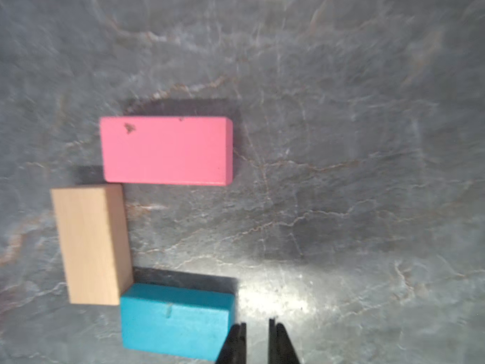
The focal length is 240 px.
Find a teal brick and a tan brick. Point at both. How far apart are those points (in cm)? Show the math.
Teal brick: at (176, 321), depth ≈ 12.5 cm
Tan brick: at (91, 243), depth ≈ 12.3 cm
Offset in the image plane ≈ 5.7 cm
Depth offset = 12.5 − 12.3 = 0.2 cm
Straight-line distance = √(offset in the image plane² + depth offset²) = √(5.7² + 0.2²) = 5.7 cm
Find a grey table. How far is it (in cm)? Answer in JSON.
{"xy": [428, 181], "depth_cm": 11.5}
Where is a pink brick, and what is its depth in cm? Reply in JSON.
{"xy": [167, 150], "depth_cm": 11.0}
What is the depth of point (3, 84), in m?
0.128
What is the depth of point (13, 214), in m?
0.141
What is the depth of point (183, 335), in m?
0.126
